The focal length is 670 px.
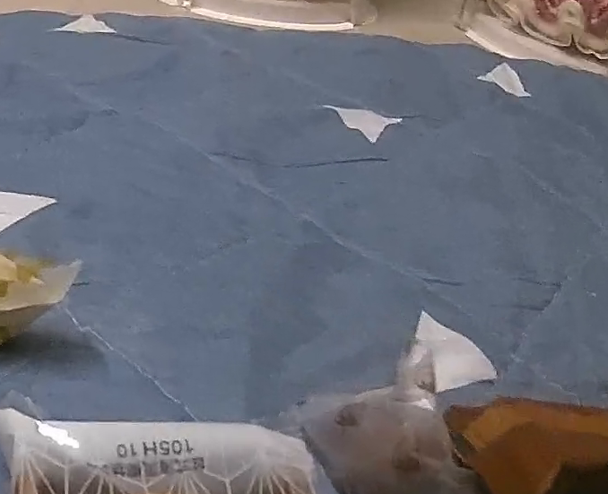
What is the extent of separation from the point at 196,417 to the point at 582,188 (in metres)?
0.244

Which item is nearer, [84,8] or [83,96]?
[83,96]

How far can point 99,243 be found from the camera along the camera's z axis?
22.6 cm

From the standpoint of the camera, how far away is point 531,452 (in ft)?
0.550

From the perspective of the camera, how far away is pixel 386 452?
0.169 m

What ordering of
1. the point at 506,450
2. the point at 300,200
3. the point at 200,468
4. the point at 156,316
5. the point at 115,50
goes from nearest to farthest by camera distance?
the point at 200,468
the point at 506,450
the point at 156,316
the point at 300,200
the point at 115,50

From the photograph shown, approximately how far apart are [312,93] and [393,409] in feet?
0.698

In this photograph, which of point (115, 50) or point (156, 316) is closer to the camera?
point (156, 316)

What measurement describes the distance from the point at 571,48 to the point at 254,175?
387 mm

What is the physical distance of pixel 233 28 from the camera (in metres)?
0.418

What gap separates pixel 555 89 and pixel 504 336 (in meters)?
0.257

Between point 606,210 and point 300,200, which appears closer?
point 300,200

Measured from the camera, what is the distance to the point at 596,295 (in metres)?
0.262

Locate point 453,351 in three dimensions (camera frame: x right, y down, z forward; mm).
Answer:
(51, 33, 221)

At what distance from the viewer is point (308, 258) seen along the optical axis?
0.243 metres

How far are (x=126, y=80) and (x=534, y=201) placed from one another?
0.207 m

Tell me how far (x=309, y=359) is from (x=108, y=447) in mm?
81

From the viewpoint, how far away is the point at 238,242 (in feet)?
0.796

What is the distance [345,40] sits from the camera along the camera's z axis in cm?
42.5

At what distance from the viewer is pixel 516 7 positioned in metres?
0.544

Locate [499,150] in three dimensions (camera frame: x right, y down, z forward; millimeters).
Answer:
(103, -54, 339)

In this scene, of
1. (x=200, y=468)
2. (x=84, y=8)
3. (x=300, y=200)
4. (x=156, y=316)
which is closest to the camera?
(x=200, y=468)

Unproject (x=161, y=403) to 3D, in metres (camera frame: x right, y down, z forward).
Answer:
(-0.039, 0.043, 0.178)
